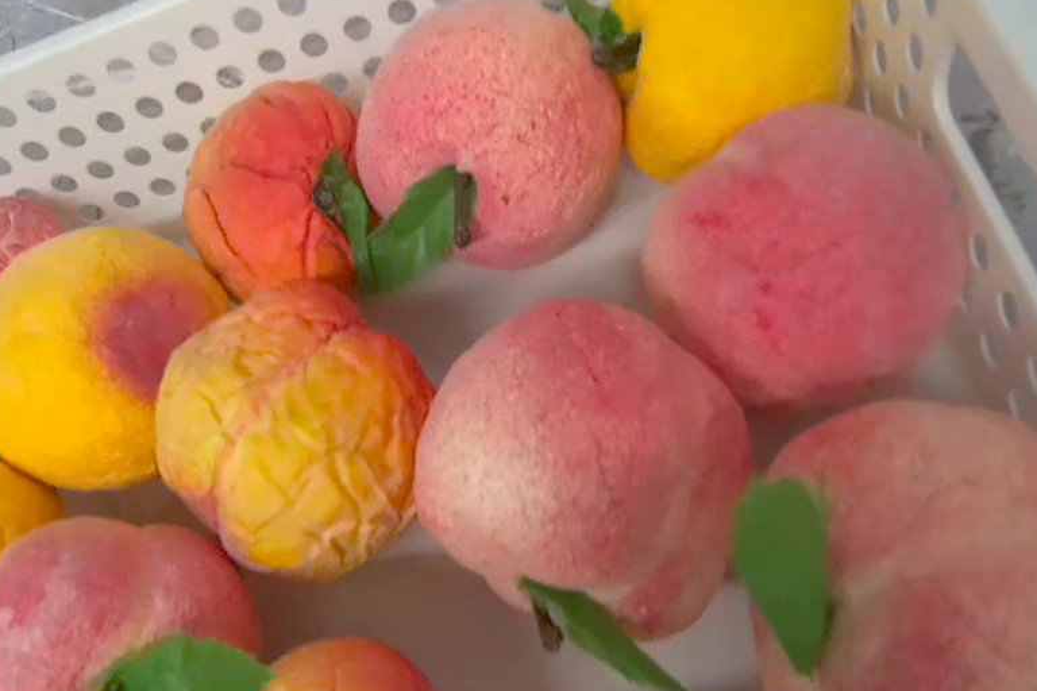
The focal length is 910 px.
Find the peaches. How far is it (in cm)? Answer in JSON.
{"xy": [579, 455], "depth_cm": 17.6}
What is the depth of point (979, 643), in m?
0.143
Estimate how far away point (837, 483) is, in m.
0.162
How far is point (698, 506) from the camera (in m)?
0.184
